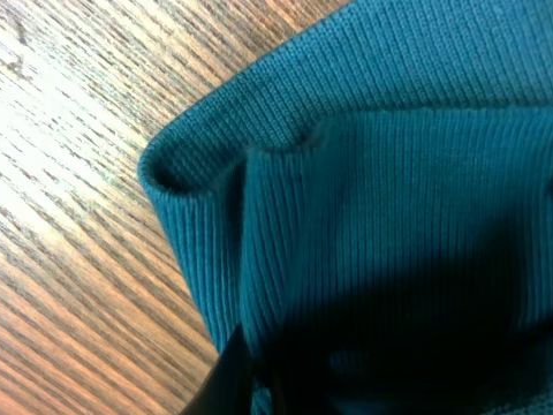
What's the range from the camera to the surface at 202,157, in m? Leave out the unit. -> 0.079
I'm trying to tell which is farther from the camera, the surface at 198,385 or the surface at 194,265. -> surface at 198,385
The surface at 72,392 — depth, in m? Leave out the unit. -> 0.112
Work out how far the surface at 143,232 is from the camera's viewpoint. I need it in m. Leave out the unit. -> 0.087
Estimate the camera's range to the surface at 546,244. I need it in m. Leave out the unit. -> 0.087
What is the depth value of the surface at 78,362, in m? Leave out the unit. -> 0.106
